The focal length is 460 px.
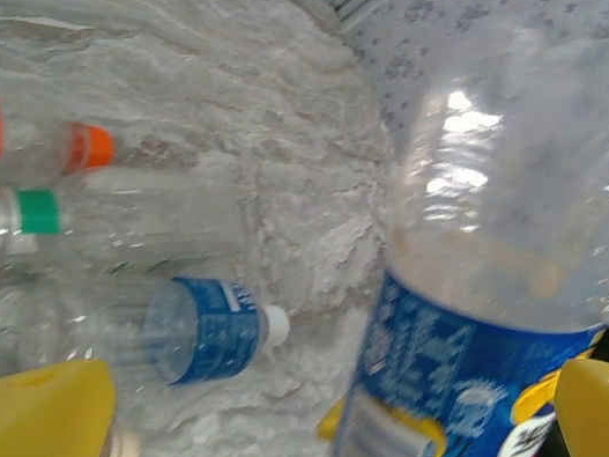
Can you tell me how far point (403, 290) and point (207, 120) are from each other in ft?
1.090

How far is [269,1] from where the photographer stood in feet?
1.807

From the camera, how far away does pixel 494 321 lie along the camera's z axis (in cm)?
10.3

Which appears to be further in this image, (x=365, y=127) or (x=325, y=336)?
(x=365, y=127)

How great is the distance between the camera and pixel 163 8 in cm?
41.5

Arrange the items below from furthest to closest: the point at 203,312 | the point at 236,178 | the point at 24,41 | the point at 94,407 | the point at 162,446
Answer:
the point at 236,178 > the point at 24,41 > the point at 162,446 > the point at 203,312 > the point at 94,407

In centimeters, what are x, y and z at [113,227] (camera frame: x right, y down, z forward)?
(-11.6, -0.1, 28.1)

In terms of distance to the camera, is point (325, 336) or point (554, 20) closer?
point (325, 336)

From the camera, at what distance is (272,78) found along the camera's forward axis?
19.68 inches

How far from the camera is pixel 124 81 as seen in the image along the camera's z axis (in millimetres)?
356

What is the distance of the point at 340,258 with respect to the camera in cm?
47.7

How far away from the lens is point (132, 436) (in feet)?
0.823

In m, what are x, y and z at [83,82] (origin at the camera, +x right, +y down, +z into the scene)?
(-0.160, -0.106, 0.331)

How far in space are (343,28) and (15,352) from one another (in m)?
0.673

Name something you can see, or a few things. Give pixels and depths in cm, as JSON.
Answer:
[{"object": "whole table", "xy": [298, 167], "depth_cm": 48.0}, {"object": "blue-labelled bottle", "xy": [460, 388], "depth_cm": 11.0}, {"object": "barcode", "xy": [380, 446], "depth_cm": 12.7}]

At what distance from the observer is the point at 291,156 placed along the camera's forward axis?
478 mm

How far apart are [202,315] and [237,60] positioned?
11.88 inches

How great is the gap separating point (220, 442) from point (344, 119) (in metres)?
0.410
